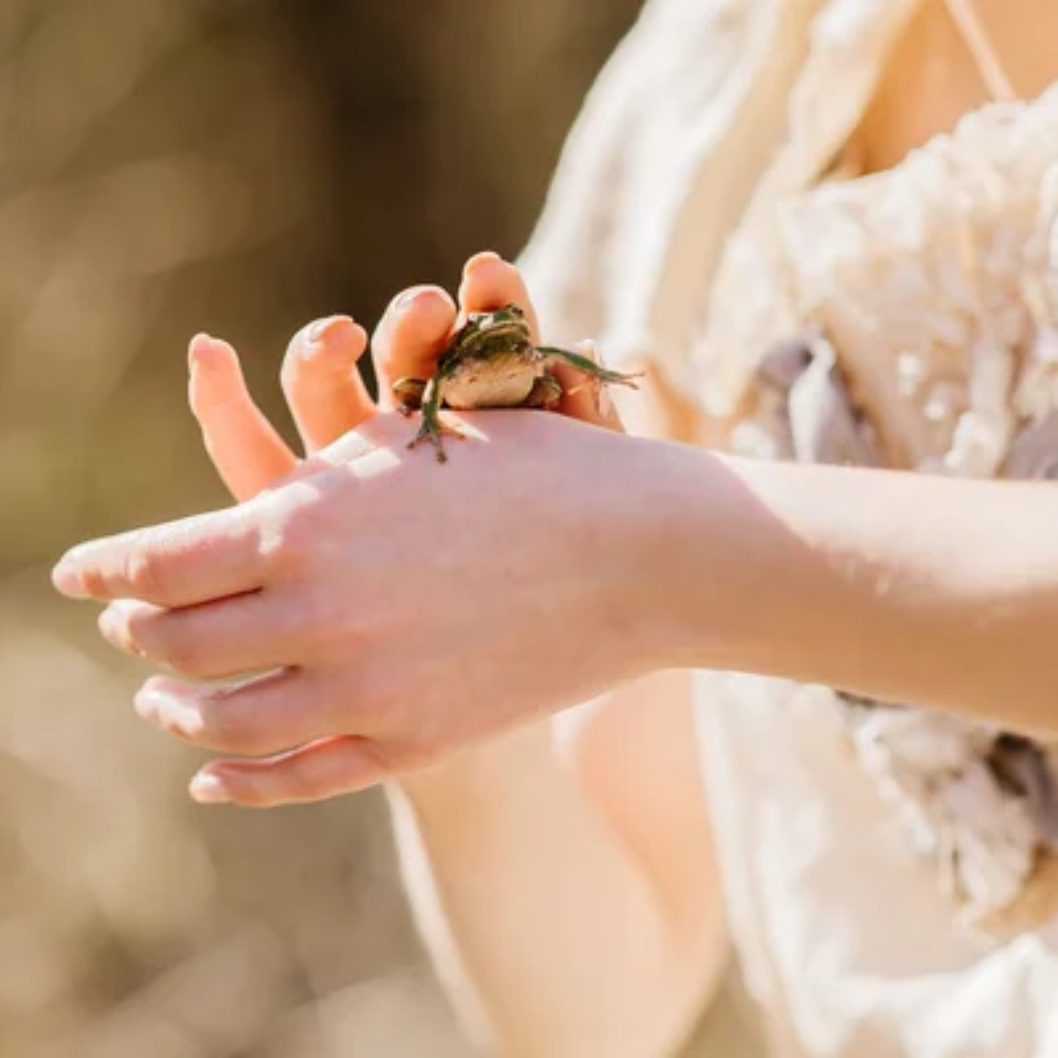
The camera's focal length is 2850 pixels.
depth reading for the frog located at (x=491, y=375): 73 cm.
physical length of the frog located at (x=491, y=375): 6 cm.
